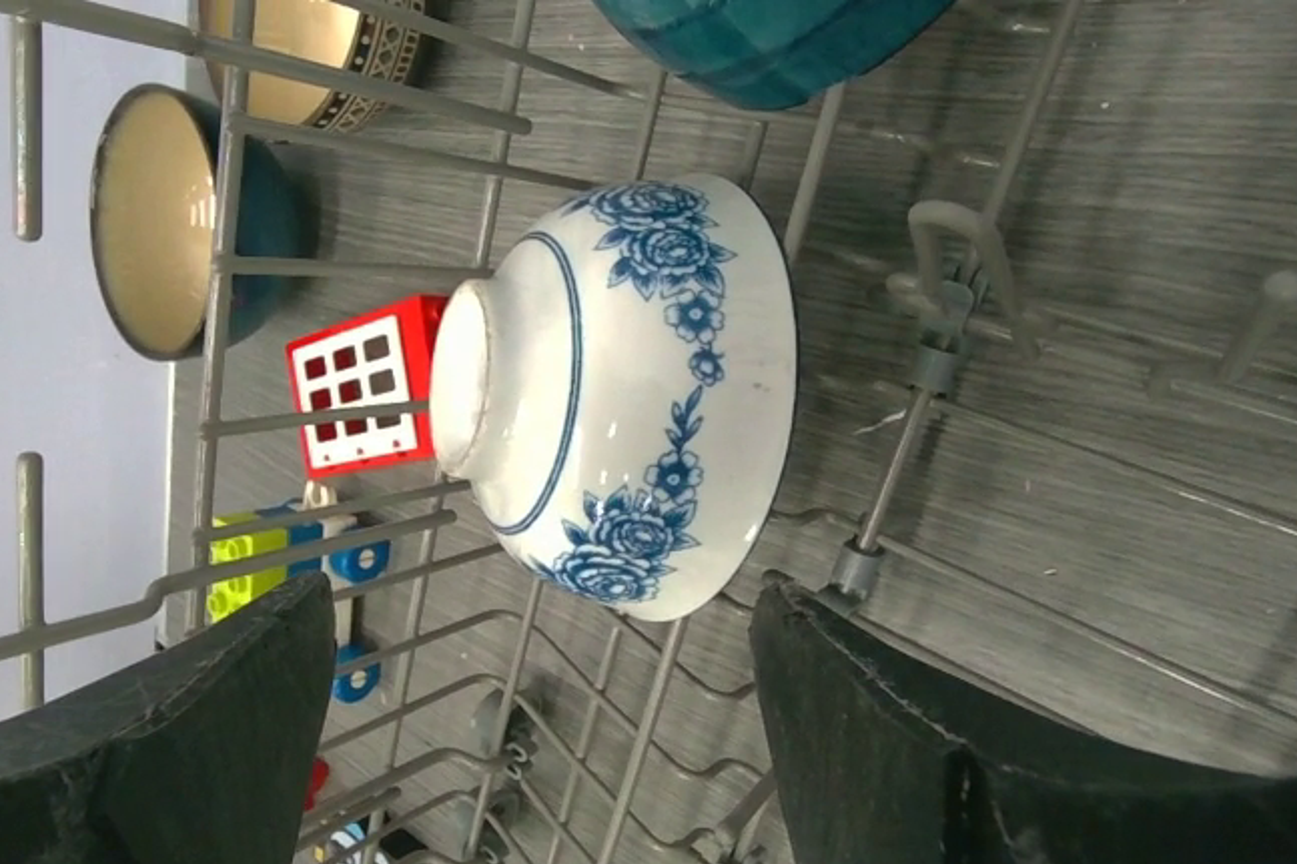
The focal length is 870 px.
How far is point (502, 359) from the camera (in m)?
0.20
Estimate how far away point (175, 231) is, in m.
0.44
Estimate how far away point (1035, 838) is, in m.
0.06
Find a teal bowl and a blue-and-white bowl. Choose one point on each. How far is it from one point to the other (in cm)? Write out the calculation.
Teal bowl: pixel (153, 169), depth ≈ 41.9 cm
Blue-and-white bowl: pixel (614, 351), depth ≈ 18.2 cm
Gap across the image ≈ 24.5 cm
Depth gap = 41.9 - 18.2 = 23.7 cm
Straight-line distance = √(gap across the image² + depth gap²) = √(24.5² + 23.7²) = 34.1 cm
